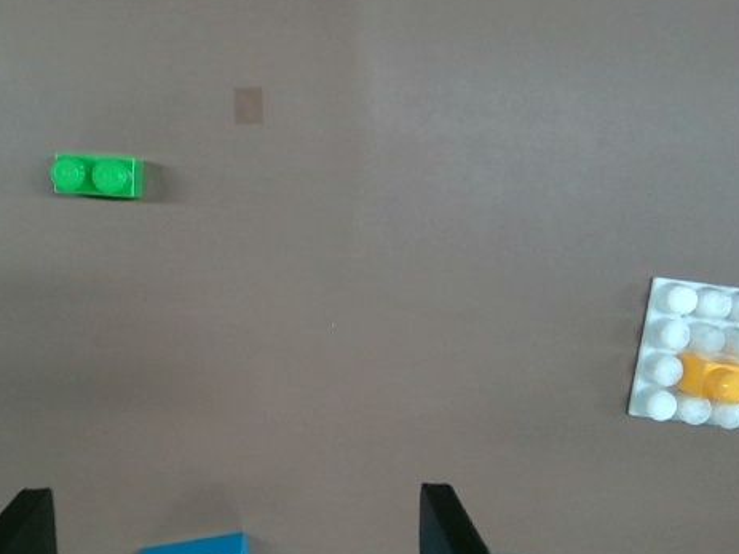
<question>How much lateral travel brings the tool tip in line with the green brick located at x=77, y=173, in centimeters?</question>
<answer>About 14.5 cm to the left, I think.</answer>
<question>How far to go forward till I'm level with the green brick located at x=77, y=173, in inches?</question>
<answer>Close to 12.6 in.</answer>
